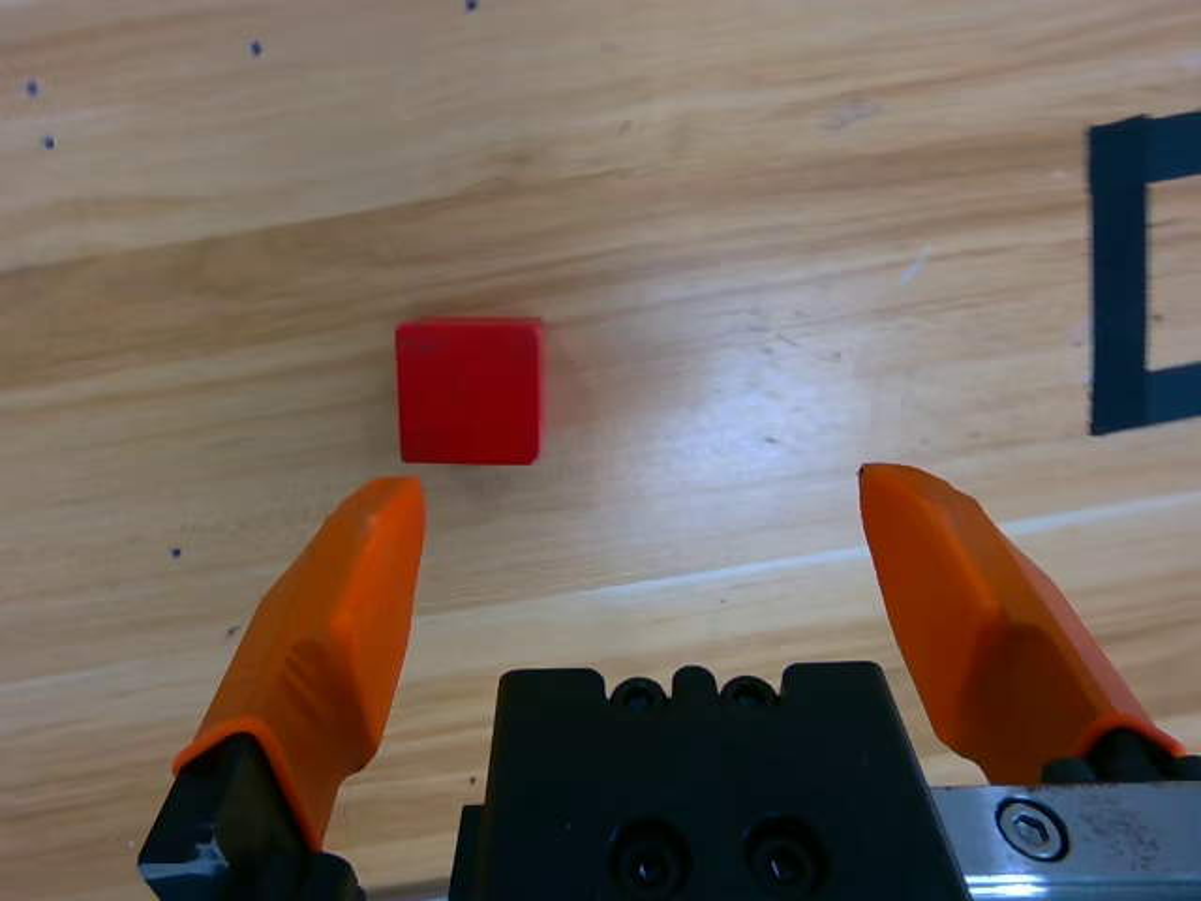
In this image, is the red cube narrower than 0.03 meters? No.
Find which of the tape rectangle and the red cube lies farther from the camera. The tape rectangle.
